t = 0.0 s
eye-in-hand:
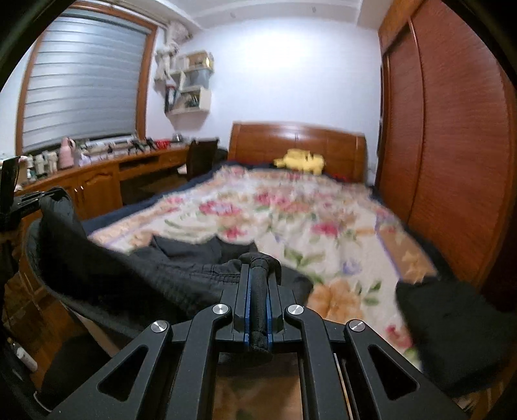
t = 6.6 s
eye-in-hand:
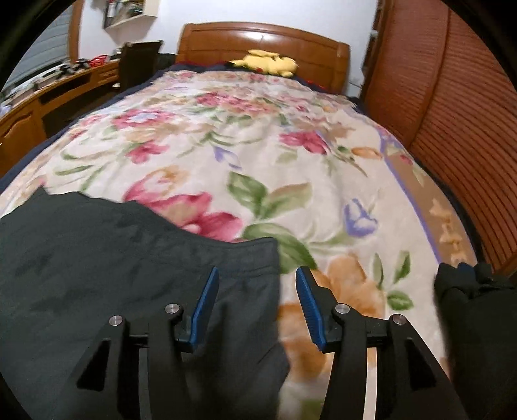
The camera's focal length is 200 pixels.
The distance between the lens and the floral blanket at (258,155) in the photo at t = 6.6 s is 37 centimetres.
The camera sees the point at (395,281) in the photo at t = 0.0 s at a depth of 43 centimetres.
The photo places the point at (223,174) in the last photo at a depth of 32 centimetres.
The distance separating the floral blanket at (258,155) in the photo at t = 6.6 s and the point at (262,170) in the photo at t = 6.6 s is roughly 5 centimetres.
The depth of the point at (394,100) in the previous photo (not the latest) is 104 centimetres.
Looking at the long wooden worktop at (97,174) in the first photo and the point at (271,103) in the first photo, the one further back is the point at (271,103) in the first photo.
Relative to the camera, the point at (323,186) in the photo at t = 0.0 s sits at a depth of 145 centimetres.
